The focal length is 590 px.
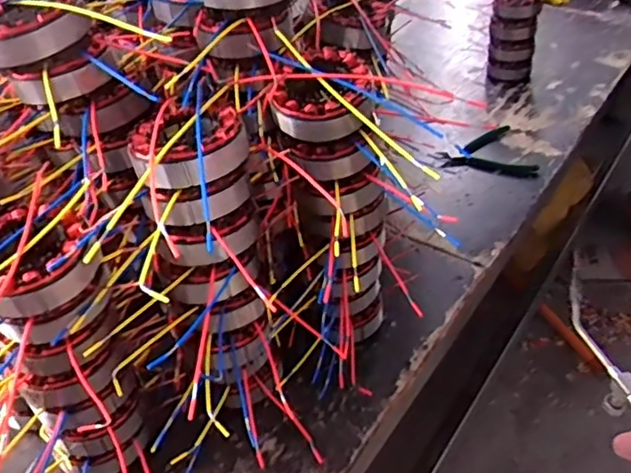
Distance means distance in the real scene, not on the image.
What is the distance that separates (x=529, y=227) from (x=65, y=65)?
108.1 cm

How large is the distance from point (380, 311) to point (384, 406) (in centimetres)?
11.3

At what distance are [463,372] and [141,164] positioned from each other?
902 millimetres

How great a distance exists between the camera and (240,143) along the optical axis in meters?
0.453

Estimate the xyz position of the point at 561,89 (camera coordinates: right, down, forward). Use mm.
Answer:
(442, -265, 1051)

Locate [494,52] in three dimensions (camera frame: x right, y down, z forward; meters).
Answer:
(0.327, -0.337, 1.070)

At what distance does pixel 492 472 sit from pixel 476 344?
253 mm

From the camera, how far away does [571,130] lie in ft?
3.089

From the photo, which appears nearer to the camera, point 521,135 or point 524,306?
point 521,135

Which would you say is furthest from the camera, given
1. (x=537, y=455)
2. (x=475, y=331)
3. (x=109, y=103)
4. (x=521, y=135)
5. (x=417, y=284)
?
(x=475, y=331)

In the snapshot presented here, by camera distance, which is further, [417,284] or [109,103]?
[417,284]

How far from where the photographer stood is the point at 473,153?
0.927m

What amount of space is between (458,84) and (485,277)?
537 mm

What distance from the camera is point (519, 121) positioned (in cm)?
96.5

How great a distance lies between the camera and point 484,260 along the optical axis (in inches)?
29.07

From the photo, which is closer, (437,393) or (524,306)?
(437,393)

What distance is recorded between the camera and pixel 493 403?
3.815 ft

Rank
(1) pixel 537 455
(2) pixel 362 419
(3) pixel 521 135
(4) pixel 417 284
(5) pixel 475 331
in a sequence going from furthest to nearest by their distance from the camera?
(5) pixel 475 331 > (1) pixel 537 455 > (3) pixel 521 135 > (4) pixel 417 284 > (2) pixel 362 419

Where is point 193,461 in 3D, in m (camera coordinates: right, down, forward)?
(-0.112, 0.207, 0.549)

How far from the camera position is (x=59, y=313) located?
423 millimetres

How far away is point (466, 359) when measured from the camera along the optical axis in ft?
3.881

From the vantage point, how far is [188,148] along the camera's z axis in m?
0.423

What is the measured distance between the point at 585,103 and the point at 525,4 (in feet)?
0.646
